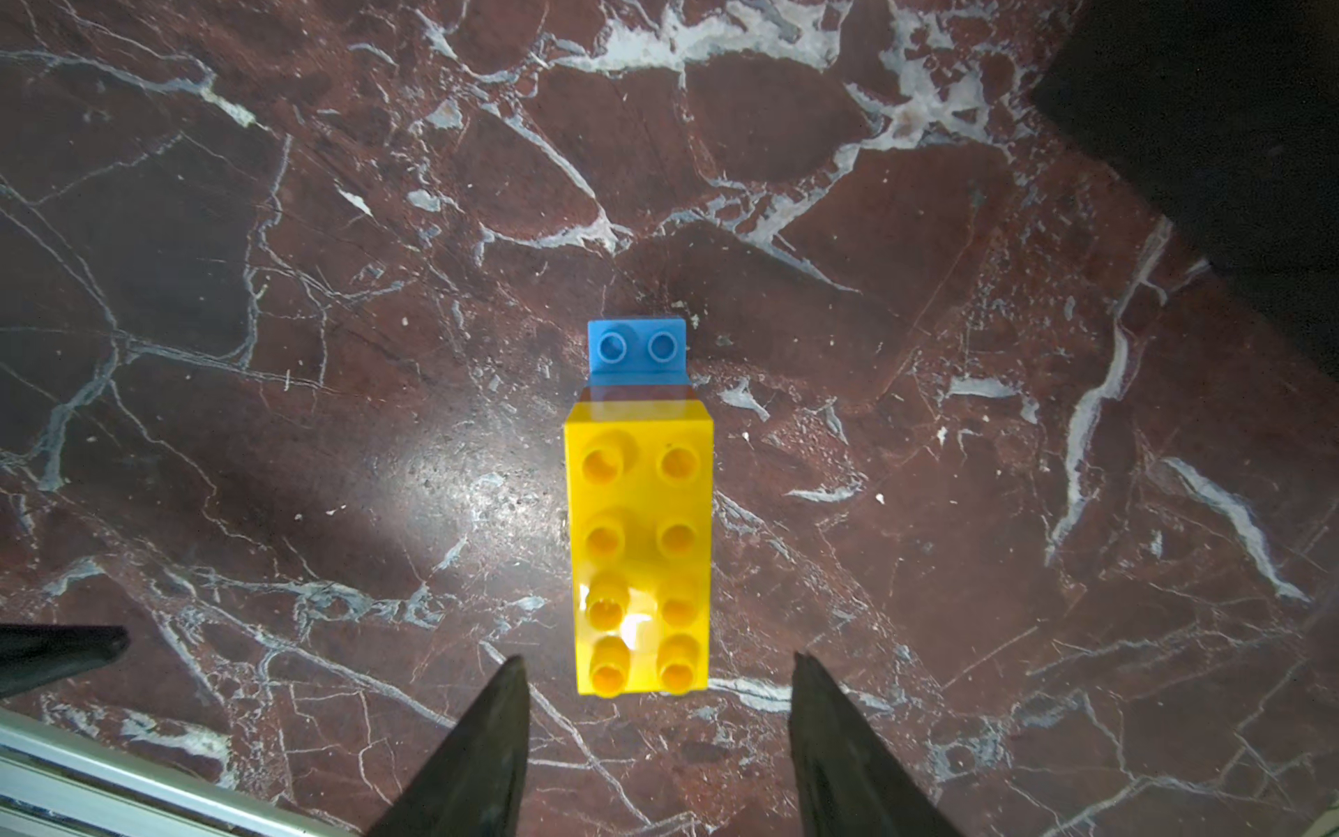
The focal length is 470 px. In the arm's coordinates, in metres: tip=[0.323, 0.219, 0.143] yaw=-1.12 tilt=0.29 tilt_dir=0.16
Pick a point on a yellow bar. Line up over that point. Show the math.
Yellow bar: pixel (643, 552)
Where the gripper would land: (657, 638)
Offset right in the image ≈ -0.002 m
Offset up in the image ≈ 0.020 m
Image right, in the arm's axes = (cos(yaw), sin(yaw)) = (cos(-1.12), sin(-1.12)) = (0.436, -0.900)
Image up, in the arm's axes = (-sin(yaw), cos(yaw)) = (0.900, 0.436)
Move = offset right × image right + offset up × image up = -0.002 × (0.436, -0.900) + 0.020 × (0.900, 0.436) = (0.017, 0.011) m
Goal = tip + move = (0.323, 0.219) + (0.017, 0.011) = (0.340, 0.230) m
Length of the move = √(0.017² + 0.011²) = 0.02025 m
Already lined up (within 0.02 m)? 0.02025 ≥ 0.02, so no
